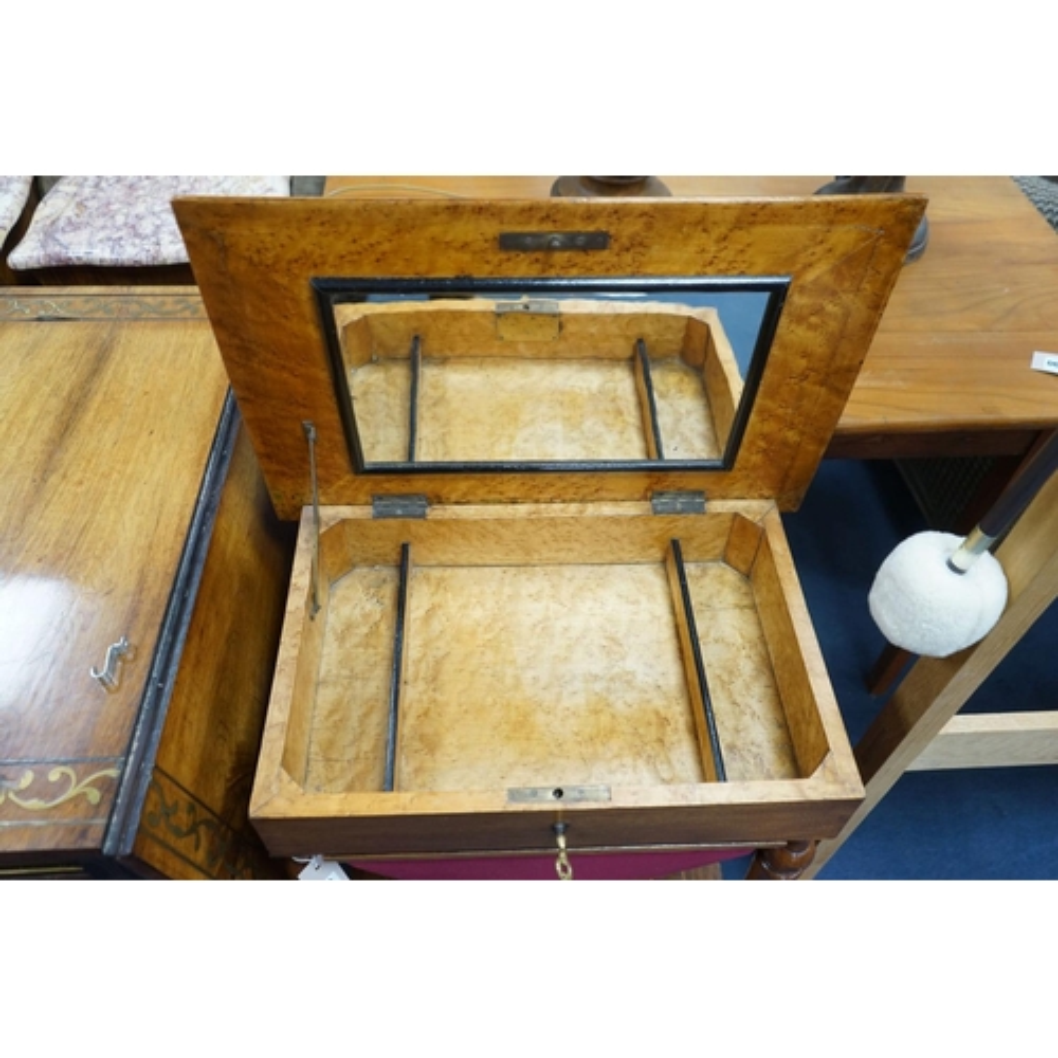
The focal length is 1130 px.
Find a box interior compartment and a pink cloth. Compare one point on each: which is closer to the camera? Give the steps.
Box interior compartment: pixel (546, 659), depth: about 91.2 cm
Pink cloth: pixel (121, 219), depth: about 142.5 cm
Compare the depths: 91.2 < 142.5
Answer: box interior compartment
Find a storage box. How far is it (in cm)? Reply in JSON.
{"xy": [544, 515], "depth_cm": 91.5}
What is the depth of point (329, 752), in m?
0.850
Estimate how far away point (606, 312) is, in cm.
106.2
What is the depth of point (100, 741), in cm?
73.8
